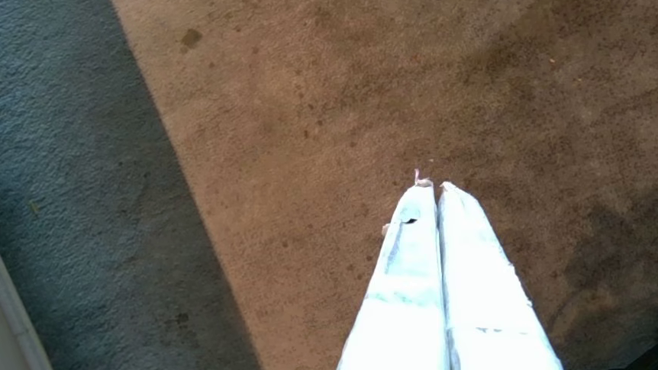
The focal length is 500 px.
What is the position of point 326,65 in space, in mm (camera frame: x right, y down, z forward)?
(-1, -133, 575)

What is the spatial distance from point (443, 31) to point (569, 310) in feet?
1.158

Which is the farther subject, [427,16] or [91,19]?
[91,19]

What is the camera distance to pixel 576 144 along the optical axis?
535mm

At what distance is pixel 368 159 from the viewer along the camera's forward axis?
57.1 centimetres

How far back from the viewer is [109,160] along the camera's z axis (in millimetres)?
619

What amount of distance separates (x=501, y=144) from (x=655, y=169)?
0.580 feet

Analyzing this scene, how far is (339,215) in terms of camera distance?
0.579m

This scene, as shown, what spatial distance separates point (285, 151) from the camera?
1.923ft

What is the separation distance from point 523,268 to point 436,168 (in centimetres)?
15.4

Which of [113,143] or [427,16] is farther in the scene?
[113,143]

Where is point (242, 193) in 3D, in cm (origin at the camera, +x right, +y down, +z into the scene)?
(-9.9, 1.1, 59.6)

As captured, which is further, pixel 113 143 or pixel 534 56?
pixel 113 143

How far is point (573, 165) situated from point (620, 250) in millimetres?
114

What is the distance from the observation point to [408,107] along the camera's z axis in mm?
562

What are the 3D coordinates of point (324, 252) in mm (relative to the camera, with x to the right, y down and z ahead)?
(-3, 80, 584)

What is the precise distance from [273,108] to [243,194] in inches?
4.16

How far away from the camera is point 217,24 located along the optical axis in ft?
1.941

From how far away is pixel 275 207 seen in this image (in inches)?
23.24

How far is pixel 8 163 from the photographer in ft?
2.096

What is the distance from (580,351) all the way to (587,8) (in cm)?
39.2
